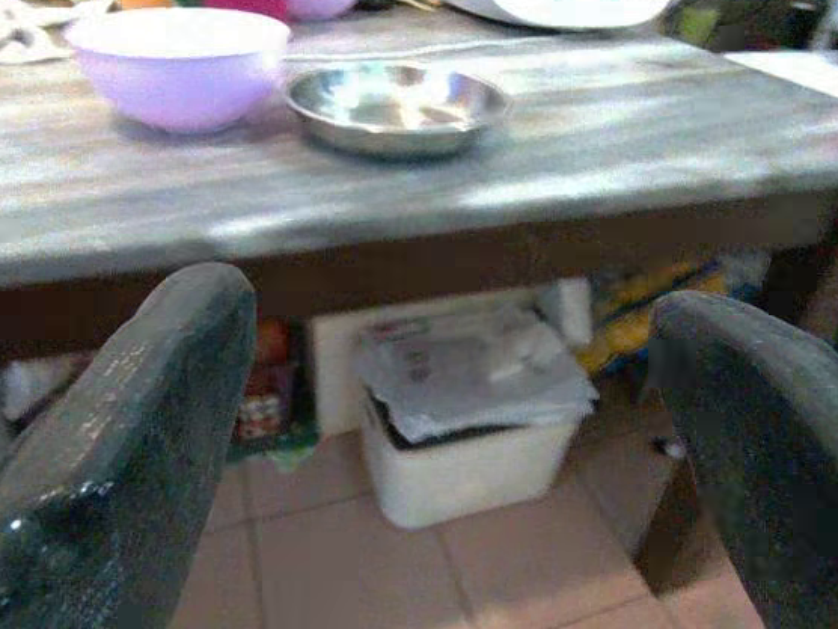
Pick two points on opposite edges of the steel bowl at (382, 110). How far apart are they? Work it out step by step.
True size ~ 14.8 cm
Opposite edges: (294, 110), (505, 110)
Size in the image = 505 - 294 = 211 px
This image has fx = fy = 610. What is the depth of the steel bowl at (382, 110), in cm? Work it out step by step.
Depth = focal length * true size / size in the image = 610 * 14.8 / 211 = 42.8 cm
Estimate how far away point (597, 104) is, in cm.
53.1
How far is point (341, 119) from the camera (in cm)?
44.8
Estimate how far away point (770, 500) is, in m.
0.07
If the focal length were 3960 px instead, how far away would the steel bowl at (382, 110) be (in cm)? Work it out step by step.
Depth = focal length * true size / size in the image = 3960 * 14.8 / 211 = 277.8 cm
